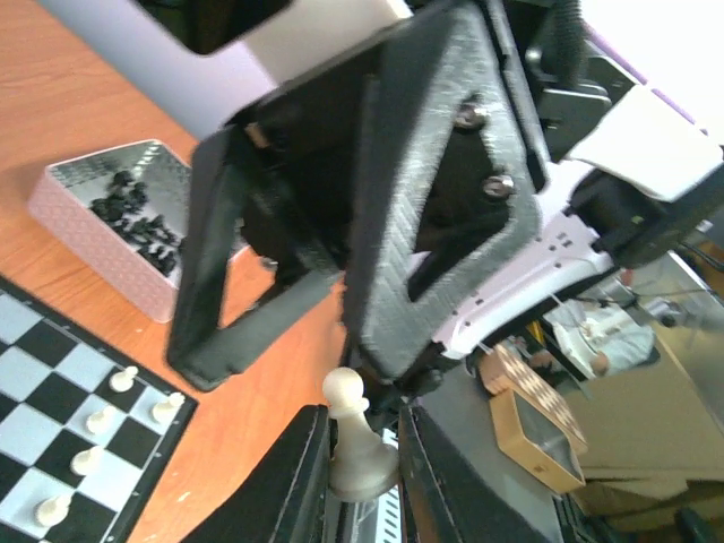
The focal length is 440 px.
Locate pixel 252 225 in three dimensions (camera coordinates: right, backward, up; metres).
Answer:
(-0.036, -0.150, 0.016)

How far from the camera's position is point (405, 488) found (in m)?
0.090

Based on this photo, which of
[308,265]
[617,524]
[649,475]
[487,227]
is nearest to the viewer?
[487,227]

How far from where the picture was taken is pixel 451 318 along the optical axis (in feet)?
1.595

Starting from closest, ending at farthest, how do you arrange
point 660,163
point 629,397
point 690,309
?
1. point 660,163
2. point 690,309
3. point 629,397

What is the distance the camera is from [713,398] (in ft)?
2.739

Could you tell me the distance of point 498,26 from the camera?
114 millimetres

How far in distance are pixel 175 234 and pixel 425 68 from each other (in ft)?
1.602

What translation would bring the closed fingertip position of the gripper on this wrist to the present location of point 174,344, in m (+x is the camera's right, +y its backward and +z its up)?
(-0.044, -0.009, 0.018)

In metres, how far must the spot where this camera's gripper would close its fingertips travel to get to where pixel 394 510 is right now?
0.476

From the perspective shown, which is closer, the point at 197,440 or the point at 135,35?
the point at 197,440

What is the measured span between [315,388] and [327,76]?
0.466 metres

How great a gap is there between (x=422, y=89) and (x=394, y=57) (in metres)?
0.016

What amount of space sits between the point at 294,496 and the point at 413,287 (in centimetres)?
5.0

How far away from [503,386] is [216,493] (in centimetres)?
63.7

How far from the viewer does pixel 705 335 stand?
862mm

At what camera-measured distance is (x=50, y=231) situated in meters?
0.413

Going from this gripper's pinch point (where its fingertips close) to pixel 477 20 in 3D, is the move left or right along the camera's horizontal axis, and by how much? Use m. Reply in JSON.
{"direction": "right", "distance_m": 0.026}

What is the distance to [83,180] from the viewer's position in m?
0.472

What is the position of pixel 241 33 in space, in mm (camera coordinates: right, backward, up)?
(-34, -126, 69)

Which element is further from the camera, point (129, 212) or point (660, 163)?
point (129, 212)

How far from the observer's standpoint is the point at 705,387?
2.819ft

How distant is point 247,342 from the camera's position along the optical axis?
122 mm

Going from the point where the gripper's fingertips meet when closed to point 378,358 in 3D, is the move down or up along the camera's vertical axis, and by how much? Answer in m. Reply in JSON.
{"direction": "up", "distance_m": 0.019}

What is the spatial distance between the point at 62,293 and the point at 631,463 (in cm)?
287.9

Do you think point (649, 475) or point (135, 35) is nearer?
point (135, 35)

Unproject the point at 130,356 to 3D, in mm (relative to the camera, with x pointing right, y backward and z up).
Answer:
(-196, -379, -72)
